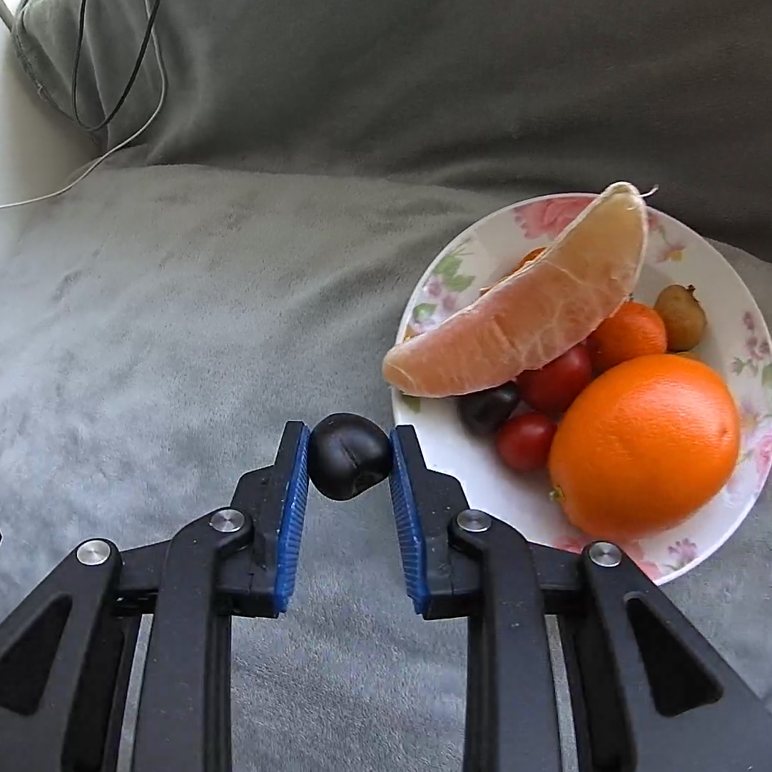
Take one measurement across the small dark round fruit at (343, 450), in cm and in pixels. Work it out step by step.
Physical size ≈ 2.2 cm
Edges: (324, 418), (368, 490)
Size in the image = sqrt((368 - 324)^2 + (490 - 418)^2) = 84 px
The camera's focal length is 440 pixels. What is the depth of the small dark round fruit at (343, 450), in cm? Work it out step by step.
Depth = focal length * physical size / size in the image = 440 * 2.2 / 84 = 11.5 cm
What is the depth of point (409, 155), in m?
0.28
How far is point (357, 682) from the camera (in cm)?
13.8
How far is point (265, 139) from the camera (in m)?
0.31
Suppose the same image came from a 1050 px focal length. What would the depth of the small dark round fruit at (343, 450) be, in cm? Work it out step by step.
Depth = focal length * physical size / size in the image = 1050 * 2.2 / 84 = 27.5 cm
